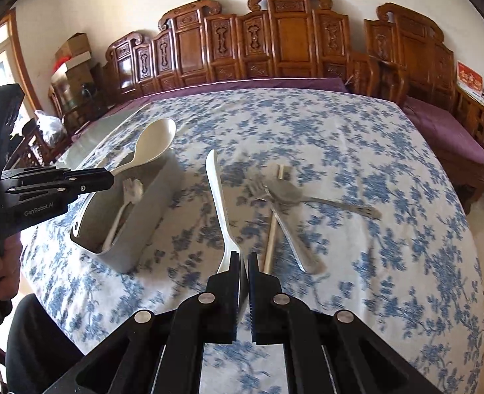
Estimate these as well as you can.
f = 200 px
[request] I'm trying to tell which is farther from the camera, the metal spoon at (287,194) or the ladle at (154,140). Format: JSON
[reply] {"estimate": "metal spoon"}
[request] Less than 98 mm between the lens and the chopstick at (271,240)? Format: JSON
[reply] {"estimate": false}
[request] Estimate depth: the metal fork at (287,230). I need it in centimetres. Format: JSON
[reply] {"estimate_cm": 24.3}
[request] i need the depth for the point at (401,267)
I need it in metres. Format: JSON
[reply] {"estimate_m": 0.178}
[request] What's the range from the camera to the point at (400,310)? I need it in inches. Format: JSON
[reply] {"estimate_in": 5.7}
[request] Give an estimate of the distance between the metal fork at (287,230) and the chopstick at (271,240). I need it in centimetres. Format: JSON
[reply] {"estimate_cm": 2.5}
